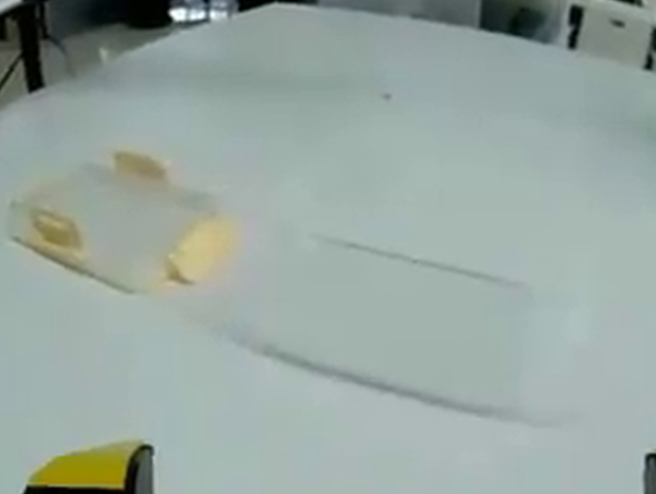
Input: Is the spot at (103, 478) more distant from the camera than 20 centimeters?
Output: no
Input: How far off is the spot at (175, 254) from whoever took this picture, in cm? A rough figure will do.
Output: 33
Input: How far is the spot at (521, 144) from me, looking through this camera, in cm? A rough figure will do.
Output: 52
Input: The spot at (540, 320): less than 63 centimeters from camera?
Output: yes
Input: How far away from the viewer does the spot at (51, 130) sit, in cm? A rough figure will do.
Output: 53
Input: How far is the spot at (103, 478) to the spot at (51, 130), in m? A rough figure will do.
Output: 0.55
